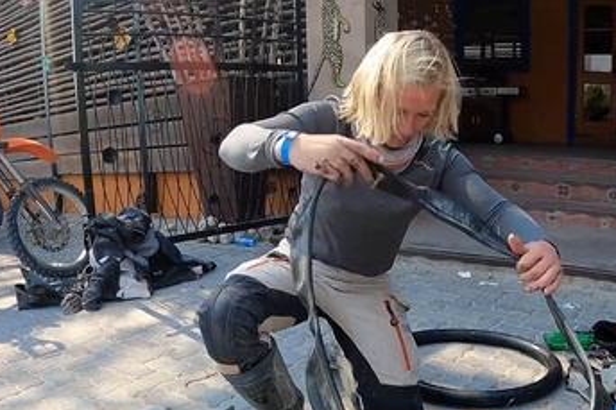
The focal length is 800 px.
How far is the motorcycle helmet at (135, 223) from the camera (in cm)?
553.1
